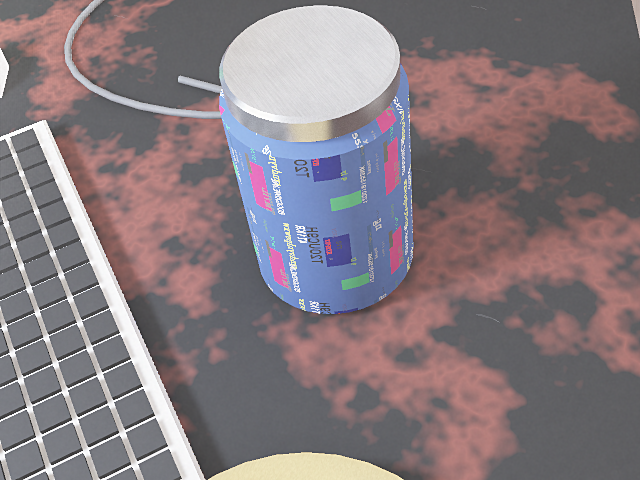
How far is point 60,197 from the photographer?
53.0cm

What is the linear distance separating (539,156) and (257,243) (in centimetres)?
19.5

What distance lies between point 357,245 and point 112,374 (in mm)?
143

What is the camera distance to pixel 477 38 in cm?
61.3

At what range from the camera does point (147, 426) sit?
422 mm

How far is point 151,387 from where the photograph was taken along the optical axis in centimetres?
43.9

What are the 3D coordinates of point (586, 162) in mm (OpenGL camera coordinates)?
(163, 48, -526)

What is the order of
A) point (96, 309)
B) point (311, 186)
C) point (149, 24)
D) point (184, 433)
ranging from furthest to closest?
point (149, 24), point (96, 309), point (184, 433), point (311, 186)

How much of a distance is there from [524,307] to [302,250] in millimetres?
129

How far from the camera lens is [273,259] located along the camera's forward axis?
44.7cm

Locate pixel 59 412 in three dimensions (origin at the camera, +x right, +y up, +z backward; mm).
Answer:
(-131, -87, -432)

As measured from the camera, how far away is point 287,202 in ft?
1.315

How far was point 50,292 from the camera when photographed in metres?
0.482

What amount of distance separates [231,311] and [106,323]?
0.068 m

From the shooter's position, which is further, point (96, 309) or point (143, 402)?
point (96, 309)

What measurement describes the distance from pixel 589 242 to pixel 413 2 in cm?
25.5

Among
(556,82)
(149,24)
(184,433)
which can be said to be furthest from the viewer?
(149,24)

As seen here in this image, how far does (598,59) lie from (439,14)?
12.1 cm

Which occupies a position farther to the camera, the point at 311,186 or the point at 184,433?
the point at 184,433

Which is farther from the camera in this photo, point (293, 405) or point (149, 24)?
point (149, 24)

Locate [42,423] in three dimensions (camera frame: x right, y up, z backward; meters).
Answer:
(-0.139, -0.092, -0.429)

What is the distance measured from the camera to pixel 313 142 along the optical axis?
375 mm

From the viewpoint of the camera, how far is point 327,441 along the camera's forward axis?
0.425 m
